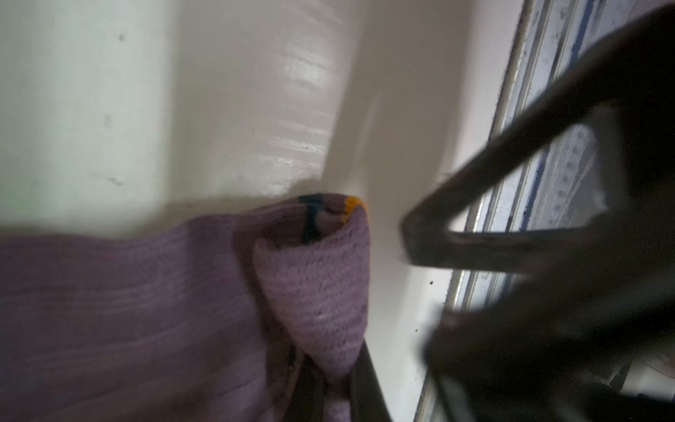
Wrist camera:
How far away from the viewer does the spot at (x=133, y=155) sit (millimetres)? 64
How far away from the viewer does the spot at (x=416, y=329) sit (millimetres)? 149
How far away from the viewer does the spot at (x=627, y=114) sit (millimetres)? 61
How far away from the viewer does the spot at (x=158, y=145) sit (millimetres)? 66
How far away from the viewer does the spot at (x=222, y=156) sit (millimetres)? 74
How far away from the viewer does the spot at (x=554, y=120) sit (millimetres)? 64
